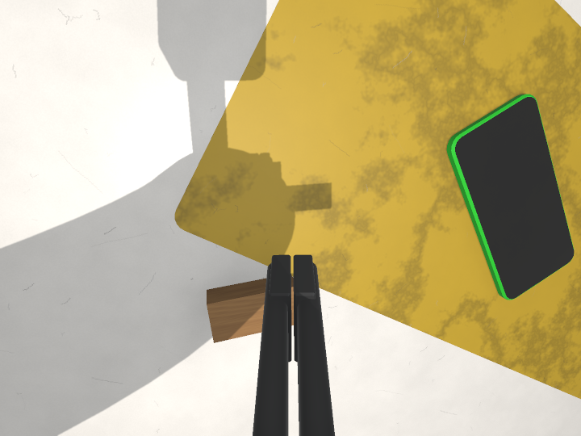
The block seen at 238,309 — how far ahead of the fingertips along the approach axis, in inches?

About 3.4 inches

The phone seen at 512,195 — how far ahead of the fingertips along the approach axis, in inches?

About 6.5 inches

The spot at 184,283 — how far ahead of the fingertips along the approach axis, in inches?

About 4.1 inches

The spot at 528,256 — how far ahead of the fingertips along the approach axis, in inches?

About 6.2 inches

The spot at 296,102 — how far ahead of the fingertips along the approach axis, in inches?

About 6.0 inches

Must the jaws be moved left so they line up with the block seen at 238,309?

Yep

